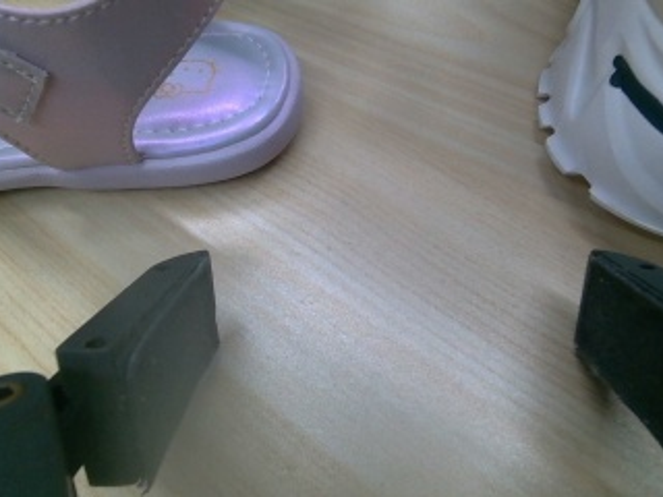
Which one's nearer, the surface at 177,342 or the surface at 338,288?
the surface at 177,342

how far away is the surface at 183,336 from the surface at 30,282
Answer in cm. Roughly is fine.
6 centimetres

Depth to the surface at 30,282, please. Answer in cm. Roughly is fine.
12 centimetres

